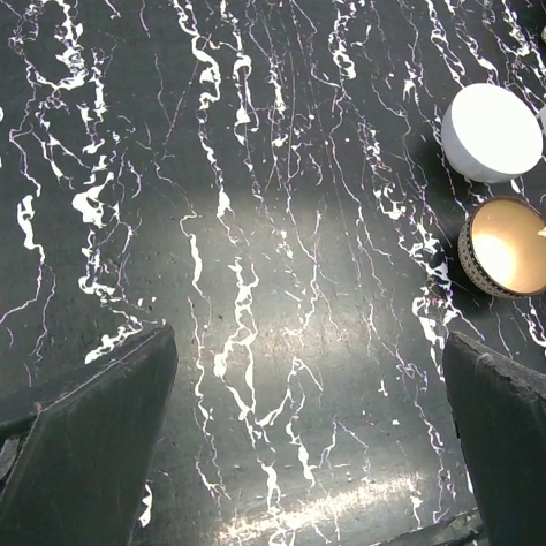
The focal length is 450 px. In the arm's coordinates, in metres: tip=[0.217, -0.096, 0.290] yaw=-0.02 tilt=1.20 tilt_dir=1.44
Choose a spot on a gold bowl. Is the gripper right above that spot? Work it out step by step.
Gold bowl: pixel (507, 244)
Spot straight below the gripper: (222, 393)
Error right in the picture ≈ 0.302 m
Error up in the picture ≈ 0.169 m
Picture right, in the arm's axes = (cos(yaw), sin(yaw)) = (cos(-0.02), sin(-0.02)) = (1.000, -0.020)
Picture up, in the arm's axes = (-sin(yaw), cos(yaw)) = (0.020, 1.000)
Move = error right × picture right + error up × picture up = 0.302 × (1.000, -0.020) + 0.169 × (0.020, 1.000) = (0.305, 0.163) m
Target = tip + move = (0.217, -0.096) + (0.305, 0.163) = (0.522, 0.067) m
Distance to move = √(0.305² + 0.163²) = 0.346 m
Lined up (within 0.02 m)? 0.346 ≥ 0.02, so no
